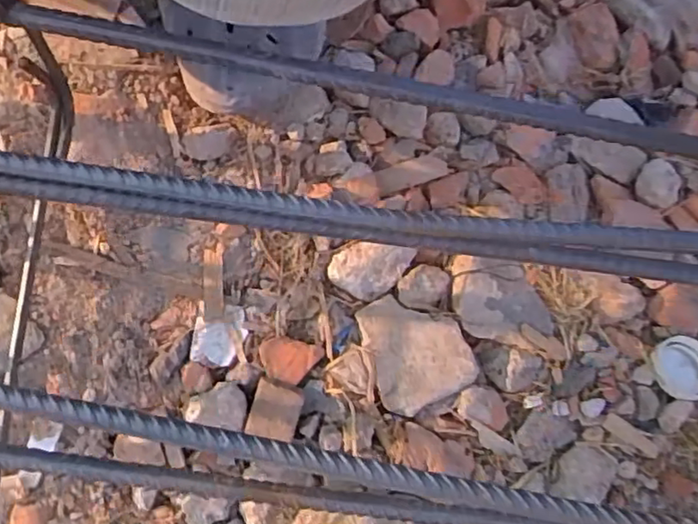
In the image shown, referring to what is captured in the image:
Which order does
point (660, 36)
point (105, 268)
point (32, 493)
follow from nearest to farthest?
point (32, 493) < point (105, 268) < point (660, 36)

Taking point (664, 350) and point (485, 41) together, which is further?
point (485, 41)

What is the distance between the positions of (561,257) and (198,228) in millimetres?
239

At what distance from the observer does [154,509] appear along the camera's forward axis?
1.229 ft

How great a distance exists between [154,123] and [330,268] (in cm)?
16.3

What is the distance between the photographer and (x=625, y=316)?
42.1cm

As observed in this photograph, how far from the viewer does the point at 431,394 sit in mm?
401

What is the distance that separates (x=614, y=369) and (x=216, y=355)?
9.81 inches

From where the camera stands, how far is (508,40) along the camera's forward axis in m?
0.470

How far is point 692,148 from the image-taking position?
0.293m

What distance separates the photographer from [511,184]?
0.445 metres

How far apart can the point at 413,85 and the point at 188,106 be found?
229mm

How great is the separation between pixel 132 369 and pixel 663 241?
11.92 inches

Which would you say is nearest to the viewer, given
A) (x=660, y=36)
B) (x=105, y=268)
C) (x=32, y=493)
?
(x=32, y=493)

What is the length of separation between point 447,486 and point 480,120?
10.77 inches

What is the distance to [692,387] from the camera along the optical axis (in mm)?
409

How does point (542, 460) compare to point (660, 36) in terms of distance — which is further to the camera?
point (660, 36)

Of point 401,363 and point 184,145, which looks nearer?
point 401,363

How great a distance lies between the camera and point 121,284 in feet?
1.362

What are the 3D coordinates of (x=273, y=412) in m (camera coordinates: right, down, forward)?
(-0.045, 0.090, 0.386)

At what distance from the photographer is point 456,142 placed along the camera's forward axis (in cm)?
45.7

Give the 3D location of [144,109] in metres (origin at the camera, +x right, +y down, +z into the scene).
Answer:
(-0.144, -0.107, 0.447)

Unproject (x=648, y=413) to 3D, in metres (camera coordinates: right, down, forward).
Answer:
(0.181, 0.092, 0.409)
